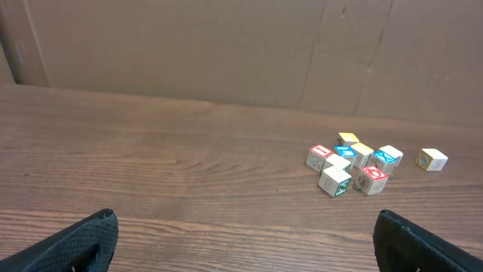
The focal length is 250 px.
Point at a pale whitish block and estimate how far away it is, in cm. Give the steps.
Position in the image: (334, 181)
Edges: (321, 175), (347, 188)
Apparent size = √((347 - 321)² + (188 - 175)²) = 29 px
Actual size ≈ 4.1 cm
Distance = focal length · actual size / apparent size = 250 · 4.1 / 29 = 35.3 cm
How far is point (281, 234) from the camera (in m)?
0.294
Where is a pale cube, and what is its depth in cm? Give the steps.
Position in the image: (432, 159)
Edges: (425, 169), (437, 150)
Apparent size = √((437 - 425)² + (169 - 150)²) = 22 px
Actual size ≈ 4.0 cm
Distance = focal length · actual size / apparent size = 250 · 4.0 / 22 = 45.5 cm
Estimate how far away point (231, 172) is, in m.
0.386
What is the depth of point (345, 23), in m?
0.533
